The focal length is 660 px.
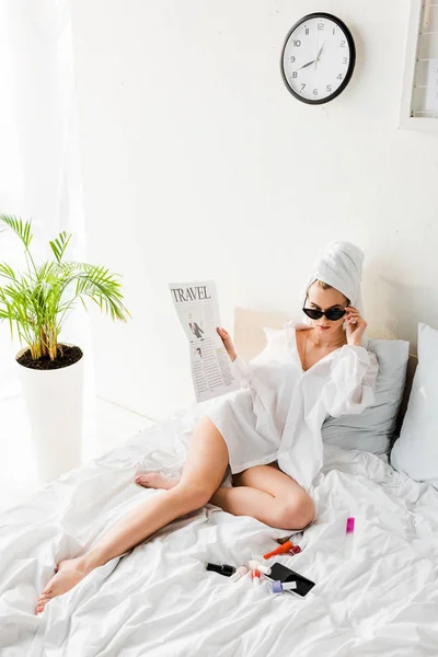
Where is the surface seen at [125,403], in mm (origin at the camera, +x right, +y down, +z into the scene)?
(-448, 359, 3172)

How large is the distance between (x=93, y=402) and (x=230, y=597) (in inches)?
73.9

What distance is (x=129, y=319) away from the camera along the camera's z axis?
297 centimetres

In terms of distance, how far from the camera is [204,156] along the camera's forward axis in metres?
2.47

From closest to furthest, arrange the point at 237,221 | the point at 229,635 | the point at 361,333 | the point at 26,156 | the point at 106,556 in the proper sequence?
the point at 229,635, the point at 106,556, the point at 361,333, the point at 237,221, the point at 26,156

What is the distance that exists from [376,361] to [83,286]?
112 cm

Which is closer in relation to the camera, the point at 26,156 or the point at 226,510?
the point at 226,510

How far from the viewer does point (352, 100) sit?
80.4 inches

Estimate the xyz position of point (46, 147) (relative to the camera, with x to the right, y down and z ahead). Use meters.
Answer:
(-0.81, -0.85, 3.12)

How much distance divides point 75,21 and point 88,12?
92 mm

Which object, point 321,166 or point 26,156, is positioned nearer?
point 321,166

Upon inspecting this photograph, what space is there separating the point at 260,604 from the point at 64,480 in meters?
0.77

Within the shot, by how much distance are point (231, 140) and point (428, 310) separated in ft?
3.02

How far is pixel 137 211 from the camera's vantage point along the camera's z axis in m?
2.77

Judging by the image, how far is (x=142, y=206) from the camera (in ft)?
9.00

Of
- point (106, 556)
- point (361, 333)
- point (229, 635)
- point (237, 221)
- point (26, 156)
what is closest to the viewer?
point (229, 635)

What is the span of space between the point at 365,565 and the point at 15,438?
1830 millimetres

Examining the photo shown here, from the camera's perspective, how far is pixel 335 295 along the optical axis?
2.02 metres

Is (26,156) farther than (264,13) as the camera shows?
Yes

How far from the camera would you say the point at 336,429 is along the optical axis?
2.11m

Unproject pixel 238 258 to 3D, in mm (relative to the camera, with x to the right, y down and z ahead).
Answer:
(72, -262, 2494)

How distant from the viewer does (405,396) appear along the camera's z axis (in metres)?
2.18

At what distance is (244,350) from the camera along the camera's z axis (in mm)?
2498
